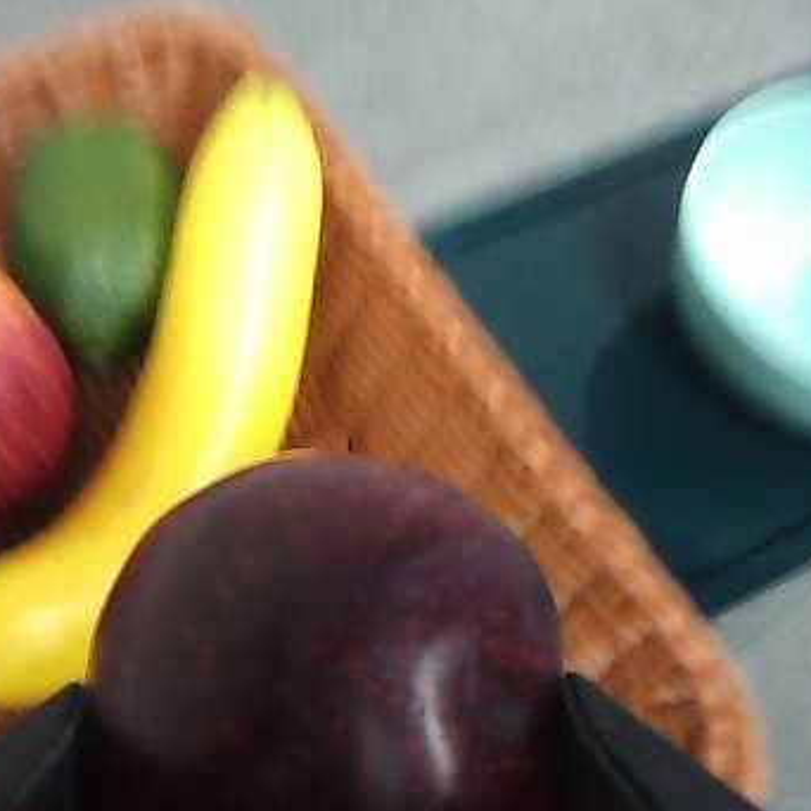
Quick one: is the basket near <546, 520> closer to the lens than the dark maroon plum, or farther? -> farther
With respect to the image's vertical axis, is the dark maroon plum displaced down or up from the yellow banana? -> down
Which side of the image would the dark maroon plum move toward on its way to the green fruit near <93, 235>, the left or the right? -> left
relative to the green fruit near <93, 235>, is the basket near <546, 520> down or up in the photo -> down
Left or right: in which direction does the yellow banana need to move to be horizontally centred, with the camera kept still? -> right
